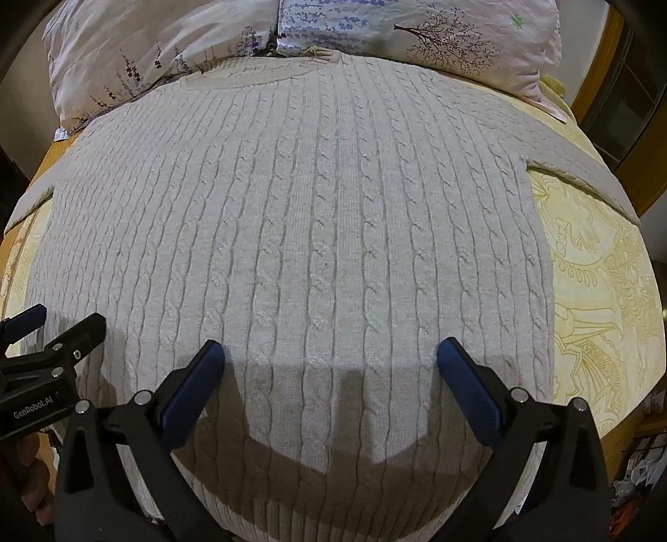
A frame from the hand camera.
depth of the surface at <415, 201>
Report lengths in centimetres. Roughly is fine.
15 cm
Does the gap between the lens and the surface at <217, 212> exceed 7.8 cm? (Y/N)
Y
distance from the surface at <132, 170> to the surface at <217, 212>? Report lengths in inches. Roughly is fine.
5 in
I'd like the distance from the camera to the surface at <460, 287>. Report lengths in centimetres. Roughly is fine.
13 cm
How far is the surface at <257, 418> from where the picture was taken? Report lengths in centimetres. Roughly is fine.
11 cm
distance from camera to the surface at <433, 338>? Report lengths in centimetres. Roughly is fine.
12 cm
